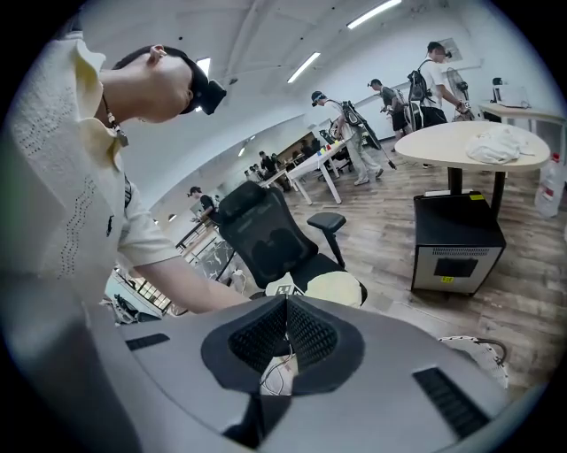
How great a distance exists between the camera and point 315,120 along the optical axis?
487.8 cm

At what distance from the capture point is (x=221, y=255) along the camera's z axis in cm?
108.5

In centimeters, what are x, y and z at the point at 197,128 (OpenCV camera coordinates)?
(-258.5, -296.8, 298.0)

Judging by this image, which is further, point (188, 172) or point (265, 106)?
point (265, 106)

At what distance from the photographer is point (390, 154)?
103.17 inches

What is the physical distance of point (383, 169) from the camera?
7.412 feet

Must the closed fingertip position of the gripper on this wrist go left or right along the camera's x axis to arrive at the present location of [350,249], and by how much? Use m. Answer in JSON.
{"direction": "right", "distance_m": 0.753}

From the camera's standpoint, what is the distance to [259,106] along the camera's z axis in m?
3.763

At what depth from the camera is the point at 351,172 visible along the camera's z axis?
10.111ft

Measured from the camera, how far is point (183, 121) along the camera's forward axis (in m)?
2.707

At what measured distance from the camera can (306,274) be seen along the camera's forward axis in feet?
2.461

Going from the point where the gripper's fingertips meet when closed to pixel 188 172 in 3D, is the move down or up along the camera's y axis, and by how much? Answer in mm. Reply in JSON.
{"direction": "up", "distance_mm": 1635}

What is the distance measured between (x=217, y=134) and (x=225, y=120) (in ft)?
1.845

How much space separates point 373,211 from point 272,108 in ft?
17.141

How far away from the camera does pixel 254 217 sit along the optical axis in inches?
35.64

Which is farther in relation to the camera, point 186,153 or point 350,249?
point 186,153

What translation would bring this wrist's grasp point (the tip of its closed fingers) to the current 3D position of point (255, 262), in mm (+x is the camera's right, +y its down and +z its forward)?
(-193, 189, 802)

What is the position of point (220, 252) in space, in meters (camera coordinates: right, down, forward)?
(-0.597, 0.230, 1.164)

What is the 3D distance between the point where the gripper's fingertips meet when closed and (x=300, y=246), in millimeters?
793

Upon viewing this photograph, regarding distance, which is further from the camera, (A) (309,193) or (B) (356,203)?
(A) (309,193)

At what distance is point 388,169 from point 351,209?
1.405 meters

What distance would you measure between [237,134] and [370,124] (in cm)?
472.1

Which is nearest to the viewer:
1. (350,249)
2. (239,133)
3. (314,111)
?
(350,249)

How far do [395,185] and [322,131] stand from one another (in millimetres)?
2482

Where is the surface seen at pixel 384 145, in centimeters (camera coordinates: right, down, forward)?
(326.8, -270.5, 330.8)

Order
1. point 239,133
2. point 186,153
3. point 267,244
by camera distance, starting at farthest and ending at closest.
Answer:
point 239,133 > point 186,153 > point 267,244

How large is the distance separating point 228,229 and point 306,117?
6722mm
